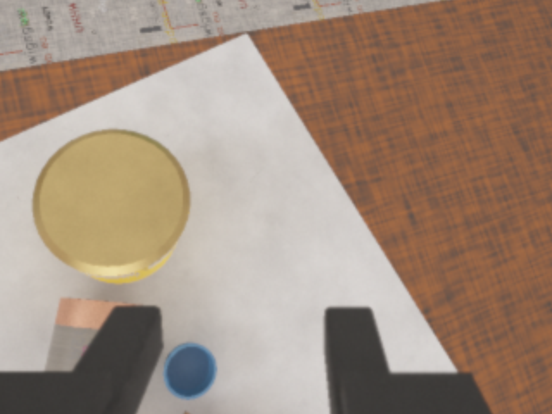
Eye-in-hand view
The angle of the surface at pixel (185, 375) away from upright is 90 deg.
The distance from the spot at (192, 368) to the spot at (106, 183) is 15.6 cm.
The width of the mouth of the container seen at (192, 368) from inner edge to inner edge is 2.9 cm.
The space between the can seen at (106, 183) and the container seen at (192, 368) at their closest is 4.9 cm.
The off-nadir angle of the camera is 17 deg.
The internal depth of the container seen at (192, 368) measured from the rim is 2.0 cm.
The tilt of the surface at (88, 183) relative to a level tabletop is 0 deg.
